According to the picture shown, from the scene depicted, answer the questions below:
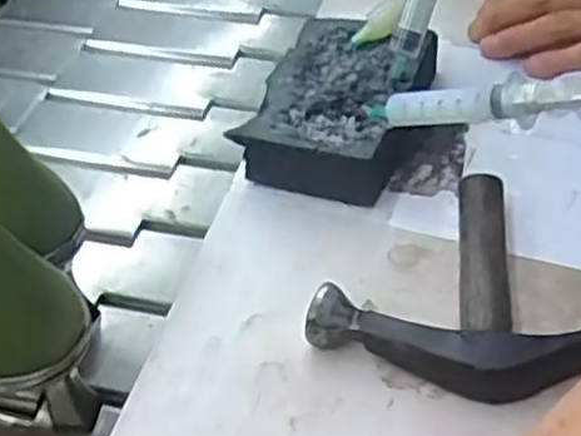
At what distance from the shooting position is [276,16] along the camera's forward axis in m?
0.705

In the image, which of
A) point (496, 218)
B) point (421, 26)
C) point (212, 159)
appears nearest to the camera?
point (496, 218)

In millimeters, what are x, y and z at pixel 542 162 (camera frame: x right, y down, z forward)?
(142, -31, 471)

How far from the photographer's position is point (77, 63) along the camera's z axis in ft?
2.234

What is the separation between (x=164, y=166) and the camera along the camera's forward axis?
22.83 inches

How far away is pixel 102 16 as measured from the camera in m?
0.727

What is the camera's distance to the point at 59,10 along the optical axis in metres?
0.739

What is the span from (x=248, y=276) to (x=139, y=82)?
285mm

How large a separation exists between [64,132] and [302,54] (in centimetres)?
20.7

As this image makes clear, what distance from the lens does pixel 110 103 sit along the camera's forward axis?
64.6cm

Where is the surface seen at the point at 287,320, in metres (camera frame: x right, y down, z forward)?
(-0.001, 0.050, 0.407)

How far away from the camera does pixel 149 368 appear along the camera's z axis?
0.396m

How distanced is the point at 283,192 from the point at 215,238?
0.160 feet

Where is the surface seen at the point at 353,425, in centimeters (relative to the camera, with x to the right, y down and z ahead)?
(2.8, 9.1, 36.1)

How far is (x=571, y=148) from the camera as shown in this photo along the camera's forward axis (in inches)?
18.77

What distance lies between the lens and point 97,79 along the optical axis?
663 mm

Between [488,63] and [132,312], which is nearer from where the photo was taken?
[132,312]

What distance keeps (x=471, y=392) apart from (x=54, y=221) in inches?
8.67

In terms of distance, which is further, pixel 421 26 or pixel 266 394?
pixel 421 26

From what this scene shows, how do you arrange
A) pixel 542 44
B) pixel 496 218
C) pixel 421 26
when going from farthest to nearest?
pixel 542 44 → pixel 421 26 → pixel 496 218

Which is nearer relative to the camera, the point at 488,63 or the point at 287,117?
the point at 287,117

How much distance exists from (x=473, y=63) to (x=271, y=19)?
8.20 inches

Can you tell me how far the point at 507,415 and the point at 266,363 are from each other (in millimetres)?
113
